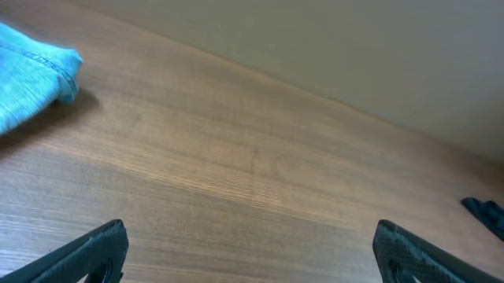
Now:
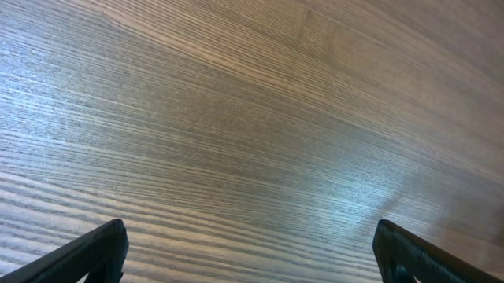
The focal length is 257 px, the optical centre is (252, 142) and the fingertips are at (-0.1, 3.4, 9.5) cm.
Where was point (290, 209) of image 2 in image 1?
out of view
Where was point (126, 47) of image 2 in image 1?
[125, 182]
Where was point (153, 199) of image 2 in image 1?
out of view
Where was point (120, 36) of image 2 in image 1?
[122, 176]
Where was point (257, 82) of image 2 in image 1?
[227, 198]
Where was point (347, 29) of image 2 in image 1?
[285, 158]
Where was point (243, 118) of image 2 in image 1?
[220, 224]
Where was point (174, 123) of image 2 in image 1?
[164, 233]
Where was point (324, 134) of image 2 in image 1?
[291, 230]
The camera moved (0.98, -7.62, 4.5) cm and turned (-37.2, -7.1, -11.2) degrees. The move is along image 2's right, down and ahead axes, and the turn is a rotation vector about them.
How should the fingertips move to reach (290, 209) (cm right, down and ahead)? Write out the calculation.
Same point in image 1: out of view, so can't triangulate
Estimated depth ~ 22.7 cm
Right of the camera = (x - centre x) * depth / focal length = (290 - 252) * 22.7 / 257 = 3.4 cm
Down from the camera = (y - centre y) * depth / focal length = (209 - 142) * 22.7 / 257 = 5.9 cm
From the fingertips = (right, down, depth) - fingertips = (3.4, 5.9, 22.7) - (-0.1, 3.4, 9.5) = (3.5, 2.5, 13.2) cm
Between the fingers? no
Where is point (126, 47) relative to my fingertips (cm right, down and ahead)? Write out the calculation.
Same point in image 1: (125, 182)
Lens distortion: small
With the camera's turn undone = (125, 182) rotated by (37.2, 7.1, 11.2) degrees = (159, -20)
Shift in y = -20 - 47 = -67 px
Pixels from centre = -20 - 142 = -162 px
Depth = (focal length * move down - pixels from centre * move ahead) / shift = (257 * (-7.62) - (-162) * 4.5) / (-67) = (-1958.34 - (-729)) / (-67) = -1229.34 / (-67) = 18.3 cm
Right of the camera = (x - centre x) * depth / focal length = (126 - 252) * 18.3 / 257 = -9.0 cm
Down from the camera = (y - centre y) * depth / focal length = (47 - 142) * 18.3 / 257 = -6.8 cm
From the fingertips = (right, down, depth) - fingertips = (-9.0, -6.8, 18.3) - (-0.1, 3.4, 9.5) = (-8.9, -10.2, 8.8) cm
Between the fingers? no
